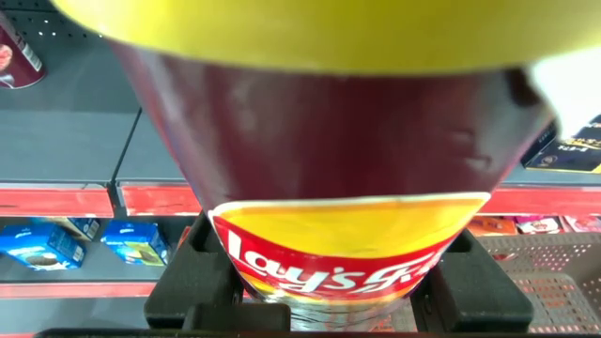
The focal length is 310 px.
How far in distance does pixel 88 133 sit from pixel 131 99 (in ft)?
0.25

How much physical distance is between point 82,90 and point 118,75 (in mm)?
55

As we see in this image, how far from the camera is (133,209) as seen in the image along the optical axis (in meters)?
0.36

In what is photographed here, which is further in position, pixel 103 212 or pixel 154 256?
pixel 154 256

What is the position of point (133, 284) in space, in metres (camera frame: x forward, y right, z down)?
(0.685, -0.368, 0.261)

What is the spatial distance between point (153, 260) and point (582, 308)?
738 millimetres

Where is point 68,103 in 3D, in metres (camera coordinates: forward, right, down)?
(0.437, -0.329, -0.092)

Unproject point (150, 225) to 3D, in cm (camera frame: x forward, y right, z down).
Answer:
(60.4, -29.1, 11.4)

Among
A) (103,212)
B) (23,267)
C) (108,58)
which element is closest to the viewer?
(103,212)

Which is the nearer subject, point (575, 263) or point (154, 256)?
point (575, 263)

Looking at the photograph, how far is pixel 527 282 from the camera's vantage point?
1.413ft

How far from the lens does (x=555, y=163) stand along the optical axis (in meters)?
0.38

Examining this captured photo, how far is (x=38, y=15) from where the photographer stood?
0.45 m

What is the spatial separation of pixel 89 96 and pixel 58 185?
0.16 metres

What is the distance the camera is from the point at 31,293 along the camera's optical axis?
68.6cm

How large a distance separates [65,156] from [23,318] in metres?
0.84

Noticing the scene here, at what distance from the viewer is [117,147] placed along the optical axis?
1.290 ft

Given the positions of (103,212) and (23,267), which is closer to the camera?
(103,212)

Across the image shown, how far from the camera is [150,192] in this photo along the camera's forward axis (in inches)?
14.08

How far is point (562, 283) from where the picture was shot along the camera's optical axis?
1.406 ft

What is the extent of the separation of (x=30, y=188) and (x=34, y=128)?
0.11 meters

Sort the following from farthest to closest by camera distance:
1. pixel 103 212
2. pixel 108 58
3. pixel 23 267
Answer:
1. pixel 23 267
2. pixel 108 58
3. pixel 103 212

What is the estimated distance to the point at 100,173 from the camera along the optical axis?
0.37 meters
